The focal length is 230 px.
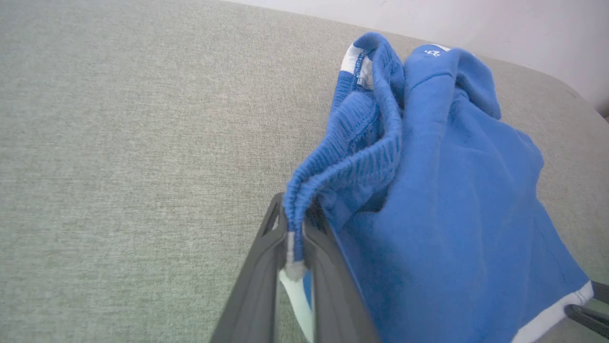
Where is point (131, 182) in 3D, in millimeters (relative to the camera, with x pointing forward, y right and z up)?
(129, -95, -10)

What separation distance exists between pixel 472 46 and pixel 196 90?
645 mm

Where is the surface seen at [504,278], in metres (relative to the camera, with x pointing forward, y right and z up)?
(0.144, 0.129, -0.074)

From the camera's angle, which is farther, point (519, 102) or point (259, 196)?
point (519, 102)

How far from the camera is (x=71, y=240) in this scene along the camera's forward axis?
0.363 feet

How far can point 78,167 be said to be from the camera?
0.418ft

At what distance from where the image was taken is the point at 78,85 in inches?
6.11

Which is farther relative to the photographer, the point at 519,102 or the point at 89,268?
the point at 519,102

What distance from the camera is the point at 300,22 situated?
0.266 m

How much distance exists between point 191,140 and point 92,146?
2.19 inches

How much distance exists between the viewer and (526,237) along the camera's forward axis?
0.163 meters

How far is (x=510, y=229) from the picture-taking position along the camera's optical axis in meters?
0.160

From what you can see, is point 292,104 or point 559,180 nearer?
point 292,104

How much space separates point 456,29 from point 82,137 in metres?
0.657

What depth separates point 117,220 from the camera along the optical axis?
0.119 metres

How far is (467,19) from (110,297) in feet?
2.265

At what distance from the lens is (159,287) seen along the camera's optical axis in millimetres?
109
